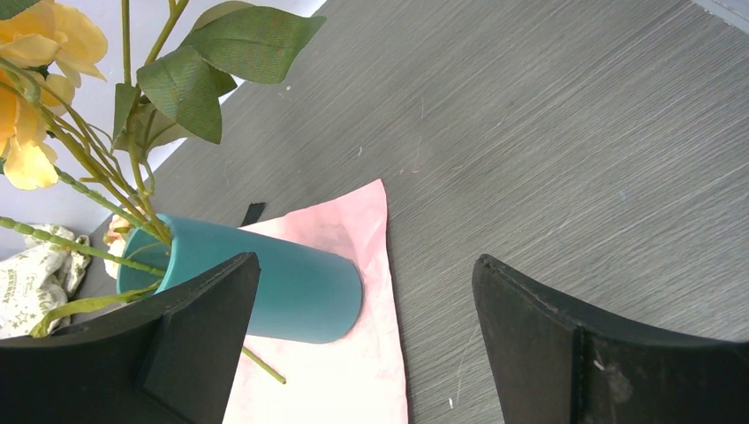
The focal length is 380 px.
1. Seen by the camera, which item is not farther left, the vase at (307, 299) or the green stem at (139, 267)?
The vase
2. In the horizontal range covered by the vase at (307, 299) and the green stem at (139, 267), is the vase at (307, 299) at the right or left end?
Right
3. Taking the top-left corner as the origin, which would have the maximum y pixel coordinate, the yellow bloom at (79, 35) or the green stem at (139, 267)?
The green stem
